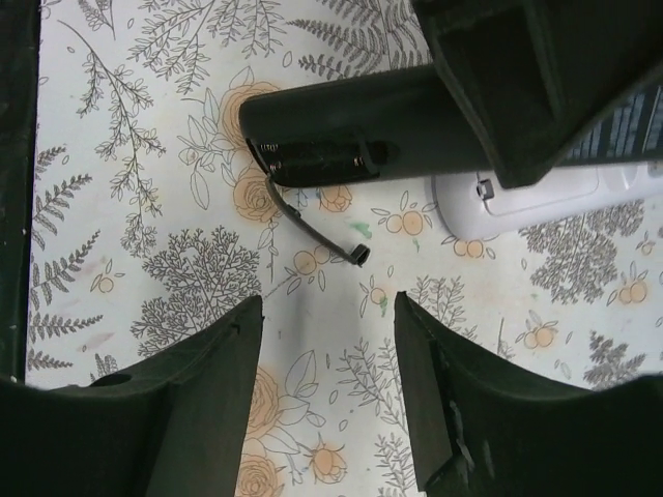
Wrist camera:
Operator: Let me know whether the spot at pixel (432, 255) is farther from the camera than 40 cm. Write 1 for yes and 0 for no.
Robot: 0
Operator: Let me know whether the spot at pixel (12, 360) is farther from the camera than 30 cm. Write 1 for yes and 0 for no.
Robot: 0
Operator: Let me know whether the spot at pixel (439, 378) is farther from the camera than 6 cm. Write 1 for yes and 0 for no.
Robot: 1
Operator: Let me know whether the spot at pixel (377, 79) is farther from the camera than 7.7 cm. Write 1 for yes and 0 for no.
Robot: 1
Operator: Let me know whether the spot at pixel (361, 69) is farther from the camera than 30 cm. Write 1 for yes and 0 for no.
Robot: 0
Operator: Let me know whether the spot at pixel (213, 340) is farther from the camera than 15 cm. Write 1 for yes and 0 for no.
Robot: 0
